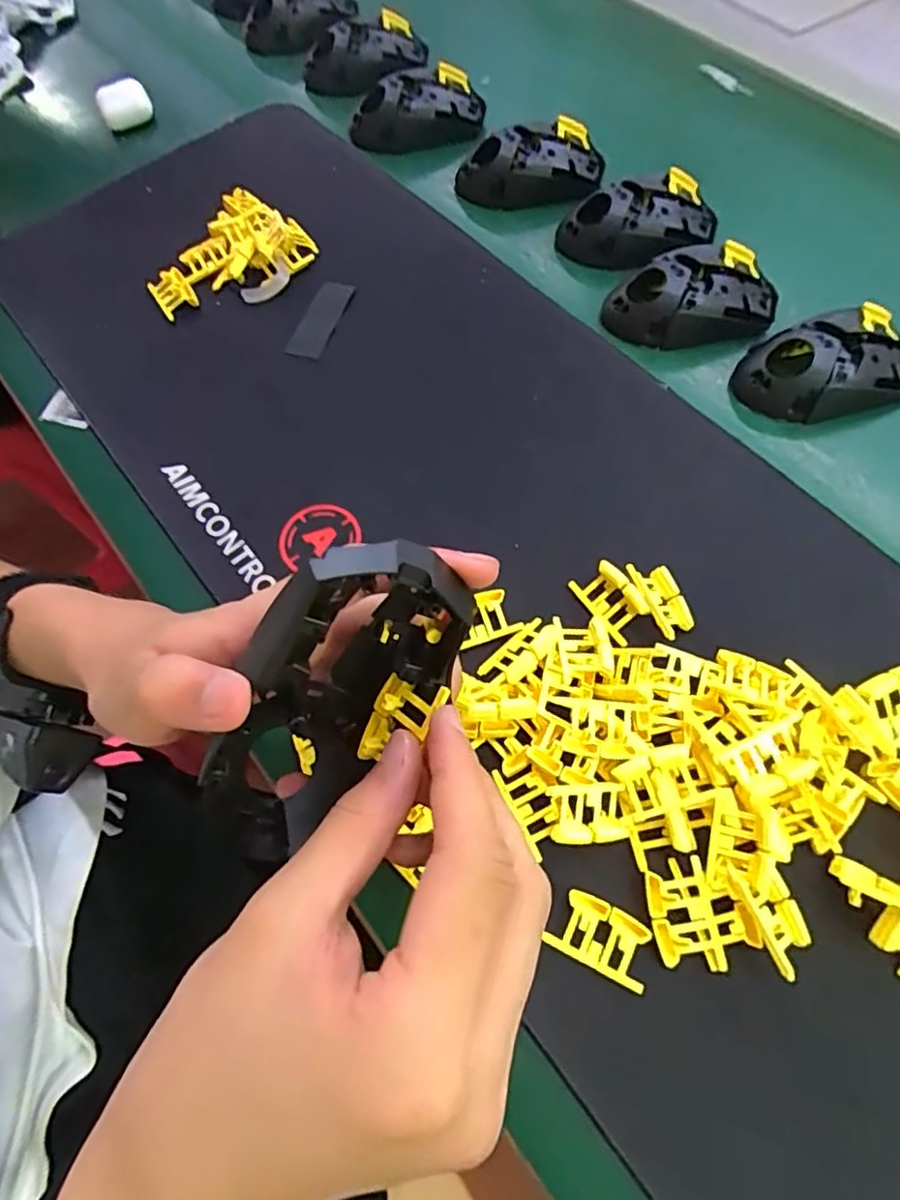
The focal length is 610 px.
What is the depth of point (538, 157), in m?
0.465
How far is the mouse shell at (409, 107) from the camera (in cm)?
51.0
